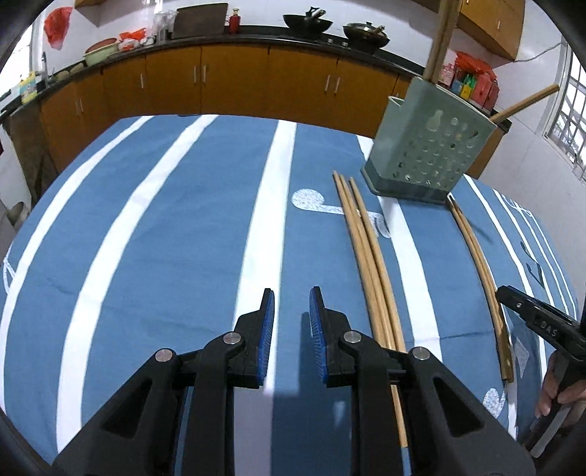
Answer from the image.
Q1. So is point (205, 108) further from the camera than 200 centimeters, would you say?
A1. No.

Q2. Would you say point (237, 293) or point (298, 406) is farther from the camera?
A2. Point (237, 293) is farther.

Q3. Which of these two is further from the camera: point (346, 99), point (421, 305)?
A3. Point (346, 99) lies farther out.

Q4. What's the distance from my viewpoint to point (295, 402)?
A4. About 10.6 centimeters from the camera.

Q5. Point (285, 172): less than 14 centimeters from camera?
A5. No.

